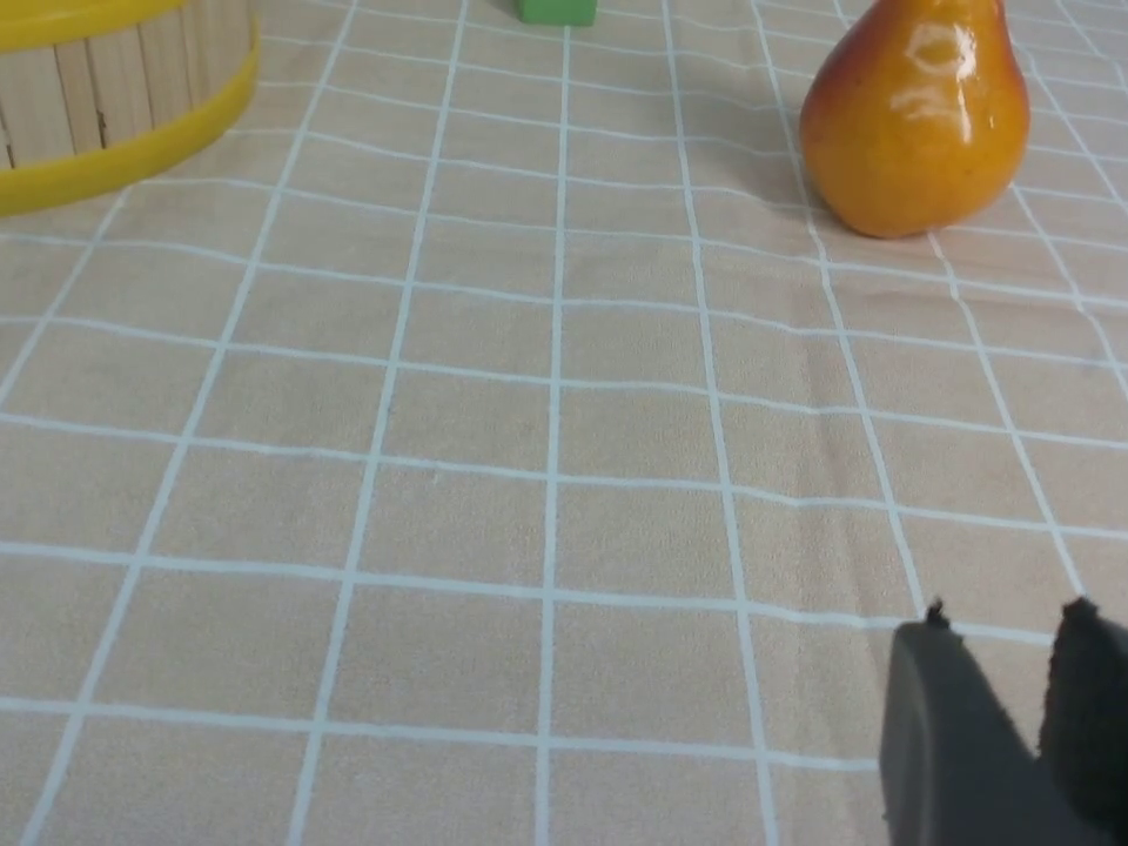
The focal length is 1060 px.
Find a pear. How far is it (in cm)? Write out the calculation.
Location: (913, 118)
Edge pixels: (798, 119), (1028, 119)
Apparent span = 1028 - 798 = 230 px
Actual span ~ 8.1 cm
Depth = focal length * actual span / apparent span = 1060 * 8.1 / 230 = 37.3 cm
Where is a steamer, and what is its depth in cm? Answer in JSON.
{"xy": [22, 131], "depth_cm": 32.6}
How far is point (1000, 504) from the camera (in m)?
0.308
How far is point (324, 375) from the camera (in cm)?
30.7
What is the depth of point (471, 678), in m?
0.241
